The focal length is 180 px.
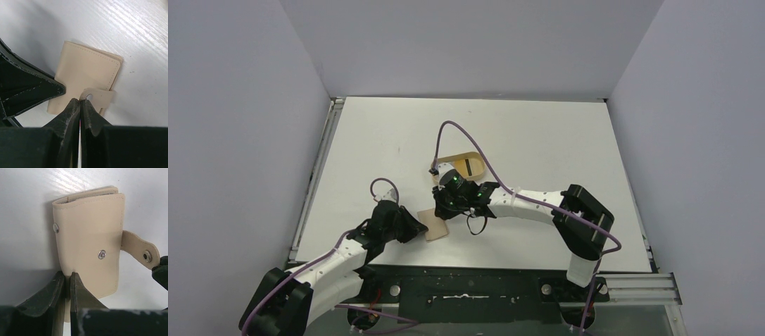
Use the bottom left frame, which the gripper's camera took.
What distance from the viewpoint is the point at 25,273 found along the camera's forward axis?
0.417 ft

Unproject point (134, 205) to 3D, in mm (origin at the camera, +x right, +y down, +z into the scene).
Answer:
(55, -51, 198)

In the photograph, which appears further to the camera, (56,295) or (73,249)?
(73,249)

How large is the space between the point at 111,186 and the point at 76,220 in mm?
56

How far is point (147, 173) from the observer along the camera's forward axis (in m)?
0.195

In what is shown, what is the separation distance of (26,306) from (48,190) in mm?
78

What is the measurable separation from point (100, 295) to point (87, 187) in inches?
4.19

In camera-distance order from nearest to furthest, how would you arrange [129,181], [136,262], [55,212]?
[55,212] < [129,181] < [136,262]

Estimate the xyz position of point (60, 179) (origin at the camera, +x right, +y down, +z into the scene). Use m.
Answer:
(-0.016, -0.050, 0.123)

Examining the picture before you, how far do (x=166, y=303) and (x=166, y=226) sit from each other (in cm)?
25.0

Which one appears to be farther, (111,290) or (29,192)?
(111,290)

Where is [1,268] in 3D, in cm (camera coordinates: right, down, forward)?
(-5.4, 1.1, 11.3)

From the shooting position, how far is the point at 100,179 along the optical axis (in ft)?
0.491

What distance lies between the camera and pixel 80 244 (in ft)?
0.463

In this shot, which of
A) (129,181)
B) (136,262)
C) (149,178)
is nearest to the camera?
(129,181)

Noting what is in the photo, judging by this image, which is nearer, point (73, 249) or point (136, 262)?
point (73, 249)

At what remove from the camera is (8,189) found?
10.0cm

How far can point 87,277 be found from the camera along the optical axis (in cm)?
15.9

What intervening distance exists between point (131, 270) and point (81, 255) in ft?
0.402

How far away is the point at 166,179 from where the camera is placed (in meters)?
0.230

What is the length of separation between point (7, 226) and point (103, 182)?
89mm

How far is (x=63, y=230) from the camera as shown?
0.124 metres

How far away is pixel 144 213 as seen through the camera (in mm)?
220
